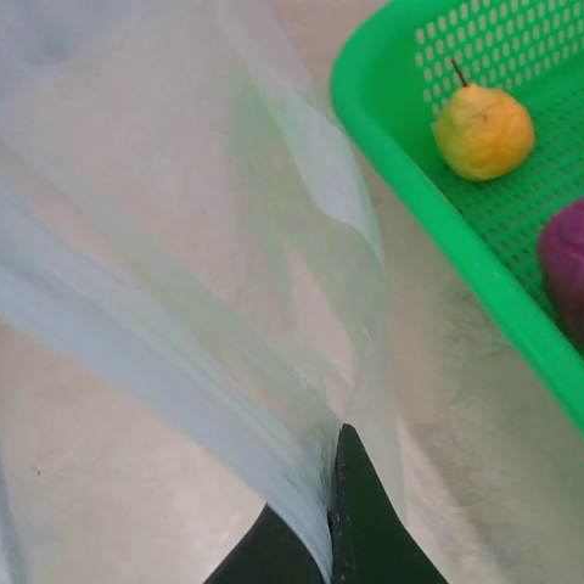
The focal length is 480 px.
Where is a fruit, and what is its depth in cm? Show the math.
Pixel: (484, 130)
Endpoints: (443, 109), (523, 159)
Span in the image = √((523 − 443)² + (159 − 109)²) = 94 px
Actual span ≈ 5.6 cm
Distance from the camera = focal length × actual span / span in the image = 480 × 5.6 / 94 = 28.6 cm
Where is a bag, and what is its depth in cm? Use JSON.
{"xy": [157, 228], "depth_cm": 36.5}
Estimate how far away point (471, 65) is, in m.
0.297
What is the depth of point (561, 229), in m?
0.218
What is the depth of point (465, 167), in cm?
28.4
